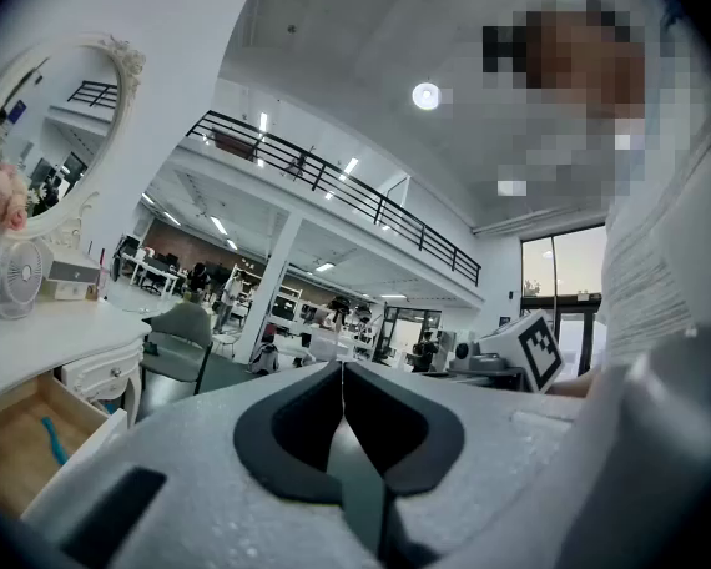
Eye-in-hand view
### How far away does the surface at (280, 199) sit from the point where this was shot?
About 2.64 m

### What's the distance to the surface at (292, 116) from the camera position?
About 3.22 m

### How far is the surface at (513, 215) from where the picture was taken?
About 4.86 m

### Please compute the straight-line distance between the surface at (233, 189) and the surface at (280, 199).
About 0.80 m

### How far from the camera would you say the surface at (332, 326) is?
About 3.08 m

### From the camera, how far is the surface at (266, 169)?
About 2.49 m

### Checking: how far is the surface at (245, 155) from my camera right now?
About 2.49 m

